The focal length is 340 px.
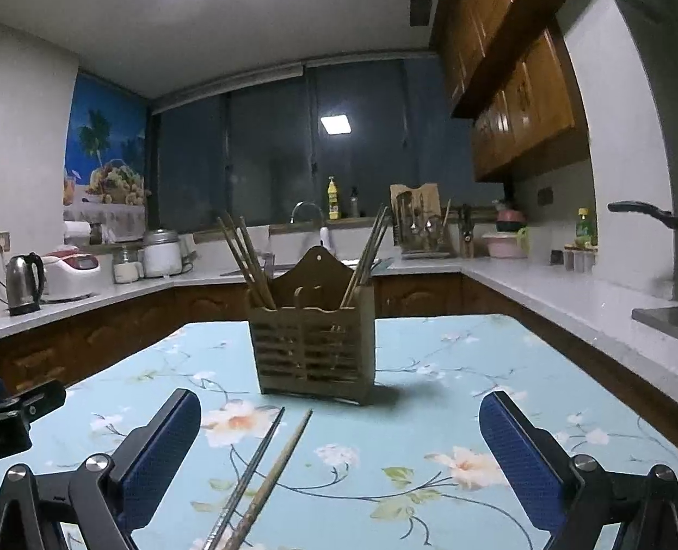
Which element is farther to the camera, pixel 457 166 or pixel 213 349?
pixel 457 166

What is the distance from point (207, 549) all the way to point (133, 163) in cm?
266.9

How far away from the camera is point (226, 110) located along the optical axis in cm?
223.0

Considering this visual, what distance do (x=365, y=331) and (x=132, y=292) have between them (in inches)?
51.72

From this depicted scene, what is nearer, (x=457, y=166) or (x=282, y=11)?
(x=282, y=11)

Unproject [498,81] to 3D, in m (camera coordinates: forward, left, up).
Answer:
(1.266, -0.748, 0.928)

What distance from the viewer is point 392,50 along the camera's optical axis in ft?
6.45

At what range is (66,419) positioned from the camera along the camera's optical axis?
298 millimetres

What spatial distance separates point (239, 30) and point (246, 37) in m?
0.10

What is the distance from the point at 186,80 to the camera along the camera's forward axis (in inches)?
81.79

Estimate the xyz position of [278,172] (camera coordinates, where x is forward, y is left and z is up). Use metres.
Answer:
(2.203, 0.409, 0.706)

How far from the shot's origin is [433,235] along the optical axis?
5.757 ft

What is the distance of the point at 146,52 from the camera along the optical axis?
5.157 feet

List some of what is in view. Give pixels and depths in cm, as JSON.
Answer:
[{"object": "floral blue table", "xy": [418, 535], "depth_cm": 16.6}, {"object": "slatted wooden utensil holder", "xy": [313, 348], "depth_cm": 38.2}, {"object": "wooden chopstick", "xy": [266, 487], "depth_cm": 22.8}]

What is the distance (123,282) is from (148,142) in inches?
50.60

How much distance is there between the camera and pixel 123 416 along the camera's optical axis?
1.088 feet

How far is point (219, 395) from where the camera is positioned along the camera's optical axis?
405 millimetres

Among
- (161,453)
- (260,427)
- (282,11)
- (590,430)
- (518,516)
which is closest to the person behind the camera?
(161,453)
